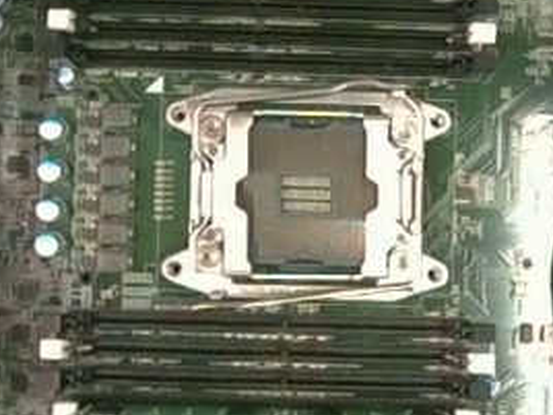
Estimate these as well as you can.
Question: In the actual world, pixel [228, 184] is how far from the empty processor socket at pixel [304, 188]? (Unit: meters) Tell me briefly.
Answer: Approximately 0.03 m.

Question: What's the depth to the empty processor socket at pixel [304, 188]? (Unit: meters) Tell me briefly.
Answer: Somewhere near 0.30 m.

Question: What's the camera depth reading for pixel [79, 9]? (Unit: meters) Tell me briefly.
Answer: About 0.29 m from the camera.

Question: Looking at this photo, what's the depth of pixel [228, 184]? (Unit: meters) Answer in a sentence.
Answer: It's roughly 0.29 m from the lens.

